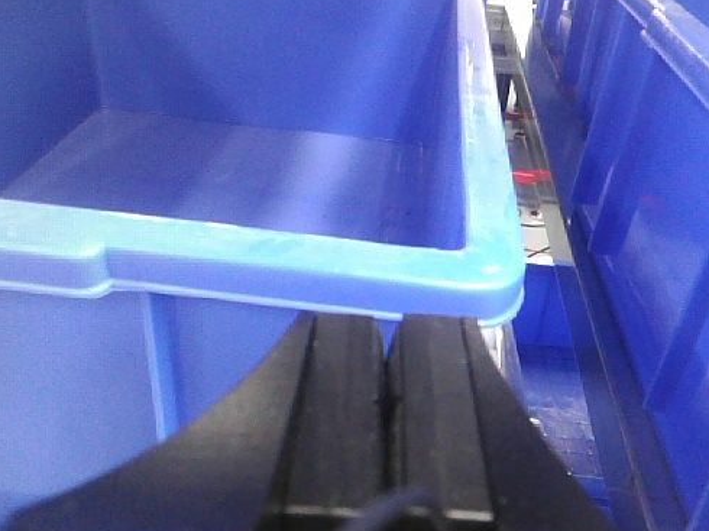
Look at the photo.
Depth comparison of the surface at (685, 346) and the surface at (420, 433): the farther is the surface at (685, 346).
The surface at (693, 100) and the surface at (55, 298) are 0.303 metres apart.
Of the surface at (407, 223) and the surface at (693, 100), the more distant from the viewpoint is the surface at (407, 223).
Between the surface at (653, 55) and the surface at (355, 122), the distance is 0.261 metres.
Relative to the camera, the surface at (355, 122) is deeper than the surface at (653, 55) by 0.188 metres.
